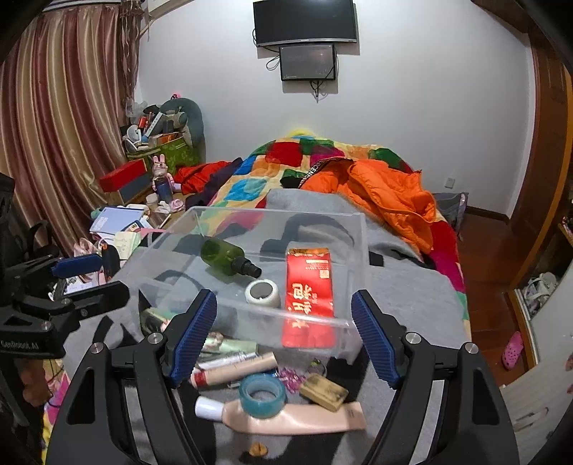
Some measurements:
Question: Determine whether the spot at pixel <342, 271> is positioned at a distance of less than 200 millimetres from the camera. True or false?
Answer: false

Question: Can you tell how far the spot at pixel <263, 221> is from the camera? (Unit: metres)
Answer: Around 0.303 metres.

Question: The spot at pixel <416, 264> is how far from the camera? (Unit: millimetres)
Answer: That's 359 millimetres.

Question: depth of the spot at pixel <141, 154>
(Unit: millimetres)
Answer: Roughly 1472 millimetres from the viewpoint.

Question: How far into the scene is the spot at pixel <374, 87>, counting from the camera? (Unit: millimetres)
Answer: Depth: 1221 millimetres.

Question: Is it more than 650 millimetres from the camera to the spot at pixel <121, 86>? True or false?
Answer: true

